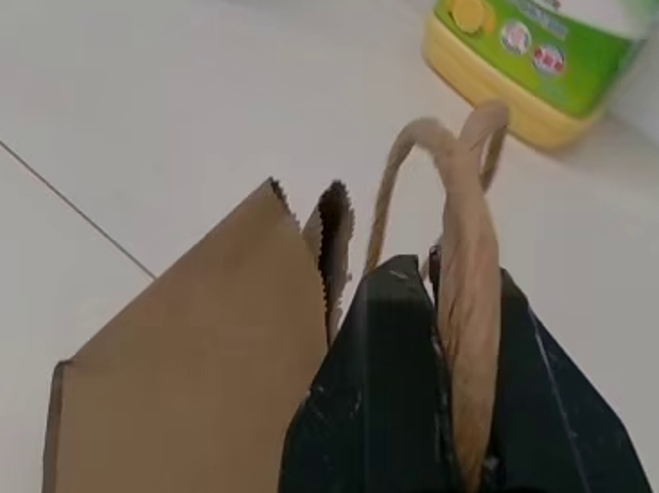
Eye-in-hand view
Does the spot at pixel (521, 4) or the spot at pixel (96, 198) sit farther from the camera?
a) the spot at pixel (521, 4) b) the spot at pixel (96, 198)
a
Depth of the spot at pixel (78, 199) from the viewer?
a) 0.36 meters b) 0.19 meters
a
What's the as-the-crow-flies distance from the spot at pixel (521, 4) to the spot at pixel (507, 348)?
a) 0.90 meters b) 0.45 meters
b
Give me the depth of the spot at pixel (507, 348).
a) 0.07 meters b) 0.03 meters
a
